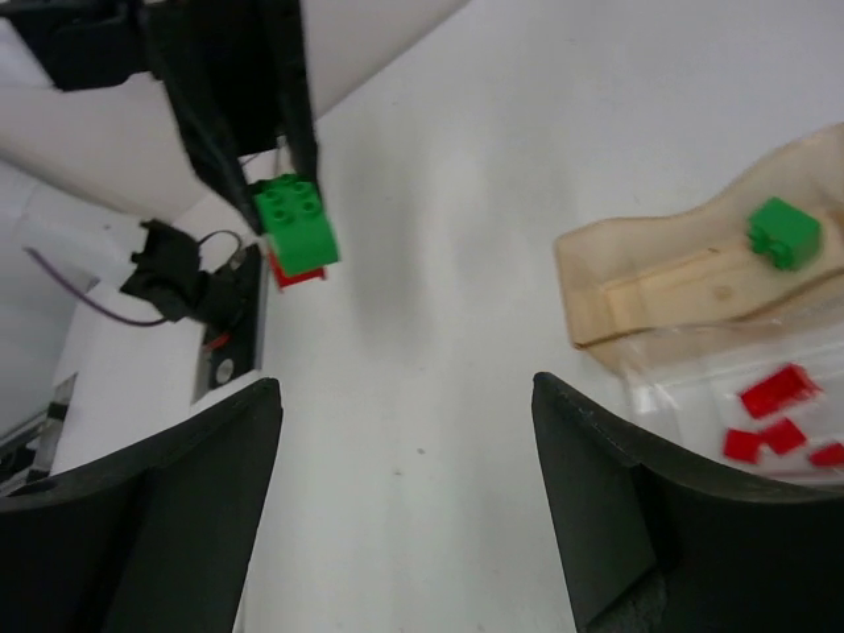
Q1. Does the part of the amber container at (594, 264) fall inside the right half of the frame?
A1. Yes.

Q2. Suppose the arm on whichever side of the frame is closer handles the amber container at (594, 264). Is that the right-side arm?
A2. Yes.

